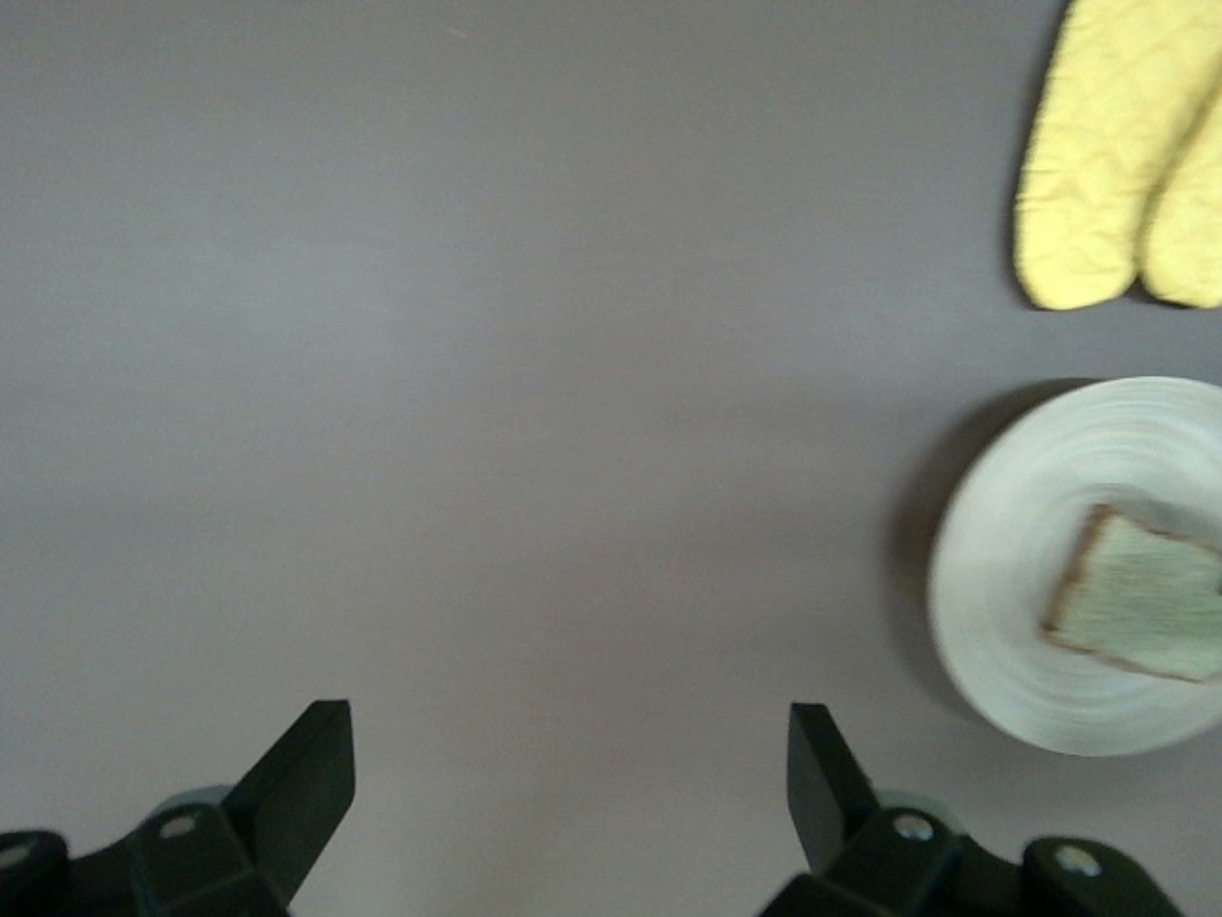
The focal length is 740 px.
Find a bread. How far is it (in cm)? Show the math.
Position in the image: (1138, 602)
Endpoints: (1126, 665), (1178, 538)
Span in the image = √((1178 − 1126)² + (665 − 538)²) = 137 px
Real span ≈ 11.1 cm
Depth = focal length × real span / span in the image = 740 × 11.1 / 137 = 60.0 cm
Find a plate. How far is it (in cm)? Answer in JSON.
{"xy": [1131, 444], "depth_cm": 56.1}
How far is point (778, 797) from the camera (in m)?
0.618
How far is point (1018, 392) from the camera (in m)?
0.576
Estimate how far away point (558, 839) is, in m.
0.614
